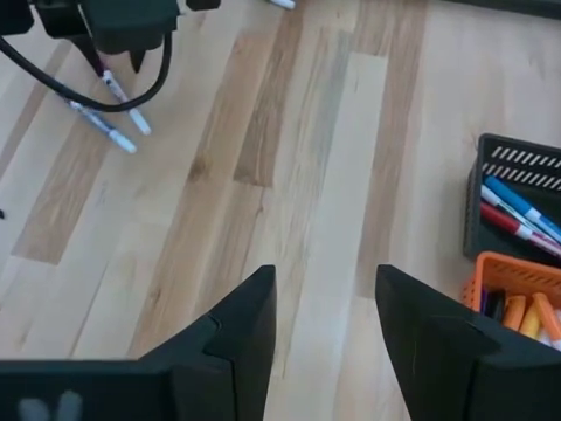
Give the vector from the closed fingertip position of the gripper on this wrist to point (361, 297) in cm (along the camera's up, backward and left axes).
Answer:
(-5.7, -22.2, -5.8)

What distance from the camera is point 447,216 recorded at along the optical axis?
0.356 metres

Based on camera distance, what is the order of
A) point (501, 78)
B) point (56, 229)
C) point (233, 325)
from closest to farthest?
point (233, 325)
point (56, 229)
point (501, 78)

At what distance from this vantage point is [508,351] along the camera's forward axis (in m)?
0.058

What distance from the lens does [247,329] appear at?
0.224ft

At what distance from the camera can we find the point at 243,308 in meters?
0.077

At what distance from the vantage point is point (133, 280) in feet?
1.109

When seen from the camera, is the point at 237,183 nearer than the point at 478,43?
Yes

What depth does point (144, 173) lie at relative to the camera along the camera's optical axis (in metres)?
0.375

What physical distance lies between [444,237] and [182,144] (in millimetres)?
270

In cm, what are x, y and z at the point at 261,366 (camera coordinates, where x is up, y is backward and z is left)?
(-3.3, -8.0, 0.4)

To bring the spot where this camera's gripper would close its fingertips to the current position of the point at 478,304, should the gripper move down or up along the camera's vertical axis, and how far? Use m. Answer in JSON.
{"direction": "down", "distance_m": 0.051}

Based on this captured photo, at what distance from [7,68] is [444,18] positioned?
19.65 inches

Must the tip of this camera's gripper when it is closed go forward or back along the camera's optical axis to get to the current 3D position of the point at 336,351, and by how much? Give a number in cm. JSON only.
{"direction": "forward", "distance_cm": 20.7}

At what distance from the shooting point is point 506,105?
1.311 feet

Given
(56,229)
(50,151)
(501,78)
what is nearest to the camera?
(56,229)

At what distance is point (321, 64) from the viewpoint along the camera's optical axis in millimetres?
420

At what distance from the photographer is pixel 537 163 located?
1.105 feet

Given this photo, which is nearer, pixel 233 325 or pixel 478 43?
pixel 233 325

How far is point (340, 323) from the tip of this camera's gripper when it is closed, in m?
0.231

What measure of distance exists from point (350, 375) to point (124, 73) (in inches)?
15.00

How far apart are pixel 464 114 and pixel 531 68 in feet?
0.347

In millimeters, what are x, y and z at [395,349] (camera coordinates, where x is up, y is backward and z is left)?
(-33, -90, -28)

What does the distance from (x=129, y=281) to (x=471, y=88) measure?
1.314 feet

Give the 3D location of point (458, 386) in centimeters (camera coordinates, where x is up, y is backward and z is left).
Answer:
(-3.0, -6.2, -3.0)

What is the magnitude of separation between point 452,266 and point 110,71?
0.400 meters

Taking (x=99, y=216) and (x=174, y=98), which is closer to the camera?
(x=99, y=216)
